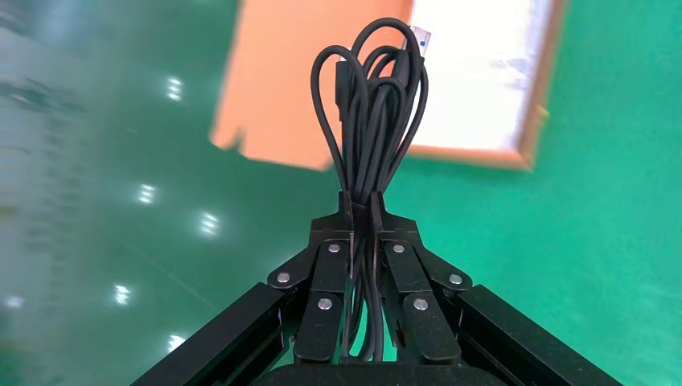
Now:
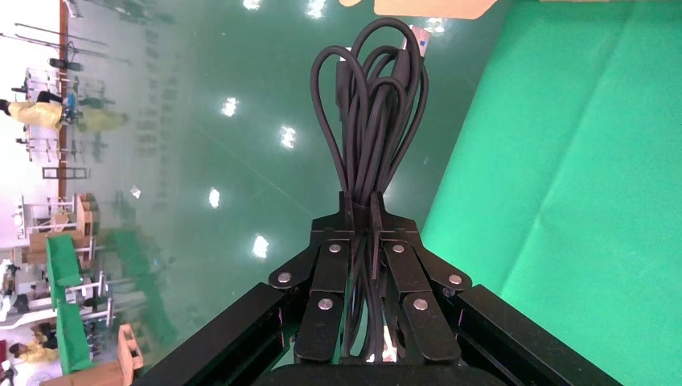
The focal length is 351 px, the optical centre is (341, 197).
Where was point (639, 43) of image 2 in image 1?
[446, 190]
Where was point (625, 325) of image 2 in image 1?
out of view
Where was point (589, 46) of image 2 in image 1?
[415, 189]
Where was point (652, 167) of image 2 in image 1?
hidden
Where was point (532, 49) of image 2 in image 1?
hidden
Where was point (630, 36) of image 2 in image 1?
[440, 184]
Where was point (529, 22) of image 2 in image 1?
hidden
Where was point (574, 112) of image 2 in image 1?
hidden
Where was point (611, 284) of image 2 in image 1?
out of view
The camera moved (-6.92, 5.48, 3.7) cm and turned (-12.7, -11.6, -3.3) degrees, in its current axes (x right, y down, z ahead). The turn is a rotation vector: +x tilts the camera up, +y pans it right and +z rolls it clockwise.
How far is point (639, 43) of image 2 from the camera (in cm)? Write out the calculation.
Same point in image 1: (446, 190)
Lens distortion: small
Corrected for the turn = (446, 190) rotated by (12.7, 11.6, 3.3) degrees = (537, 115)
Parallax in x = 537 - 639 = -102 px
Pixels from centre = 537 - 341 = 196 px
Depth = (focal length · move right - pixels from centre · move ahead) / parallax = (351 · (-6.92) - 196 · 3.7) / (-102) = (-2428.92 - 725.2) / (-102) = -3154.12 / (-102) = 30.9 cm
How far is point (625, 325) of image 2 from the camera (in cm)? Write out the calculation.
Same point in image 1: out of view, so can't triangulate
Depth ≈ 31.5 cm
